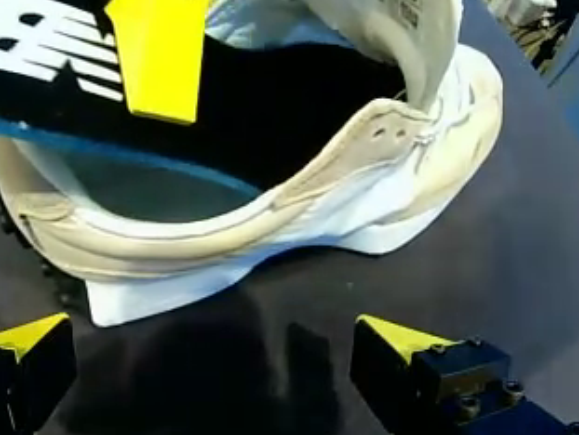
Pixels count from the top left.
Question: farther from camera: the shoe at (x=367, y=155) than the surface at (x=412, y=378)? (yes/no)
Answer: Yes

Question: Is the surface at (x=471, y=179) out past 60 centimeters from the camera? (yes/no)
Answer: No

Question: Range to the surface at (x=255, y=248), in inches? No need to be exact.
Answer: 5 inches

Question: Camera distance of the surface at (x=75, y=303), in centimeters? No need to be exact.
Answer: 18 centimeters

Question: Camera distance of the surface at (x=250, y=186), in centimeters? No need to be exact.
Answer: 11 centimeters

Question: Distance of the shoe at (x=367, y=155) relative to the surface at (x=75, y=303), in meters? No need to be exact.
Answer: 0.16 meters

